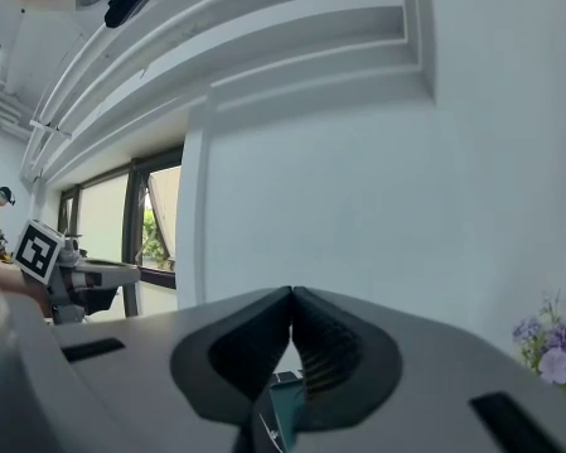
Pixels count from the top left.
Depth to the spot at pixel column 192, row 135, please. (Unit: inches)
29.3 inches
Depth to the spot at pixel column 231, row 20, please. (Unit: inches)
19.8 inches
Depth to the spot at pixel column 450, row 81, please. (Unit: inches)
13.5 inches
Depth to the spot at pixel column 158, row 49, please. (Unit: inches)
22.2 inches
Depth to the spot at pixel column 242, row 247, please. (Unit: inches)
27.1 inches
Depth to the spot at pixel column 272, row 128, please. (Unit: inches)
26.3 inches
